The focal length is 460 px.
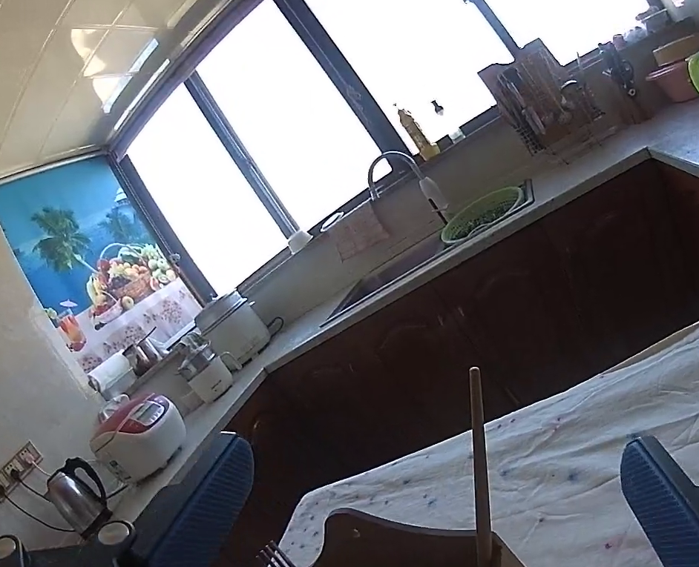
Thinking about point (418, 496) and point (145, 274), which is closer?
point (418, 496)

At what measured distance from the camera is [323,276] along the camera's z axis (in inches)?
81.30

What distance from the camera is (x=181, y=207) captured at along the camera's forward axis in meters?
2.432

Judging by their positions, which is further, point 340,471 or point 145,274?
point 145,274

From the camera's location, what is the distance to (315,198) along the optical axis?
7.073 feet

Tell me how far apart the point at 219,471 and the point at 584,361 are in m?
1.341

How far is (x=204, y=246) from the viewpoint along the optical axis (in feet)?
8.097

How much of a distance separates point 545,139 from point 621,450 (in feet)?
4.125

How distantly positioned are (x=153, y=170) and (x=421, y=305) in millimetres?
1880

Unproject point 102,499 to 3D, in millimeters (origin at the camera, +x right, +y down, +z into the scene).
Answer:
(-834, 663, 1202)

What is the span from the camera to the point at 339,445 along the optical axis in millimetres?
1648

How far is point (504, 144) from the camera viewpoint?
155.7 cm

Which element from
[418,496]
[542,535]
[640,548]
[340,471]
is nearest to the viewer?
[640,548]

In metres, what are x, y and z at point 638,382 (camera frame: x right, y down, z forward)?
(0.290, 0.100, 0.388)

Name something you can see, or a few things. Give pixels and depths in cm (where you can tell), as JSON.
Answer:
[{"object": "fork", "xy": [282, 565], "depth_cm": 25.6}, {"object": "stick", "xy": [481, 465]}]

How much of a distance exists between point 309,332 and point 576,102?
119.8cm

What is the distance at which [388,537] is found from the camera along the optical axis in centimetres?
21.4

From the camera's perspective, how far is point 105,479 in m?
1.337
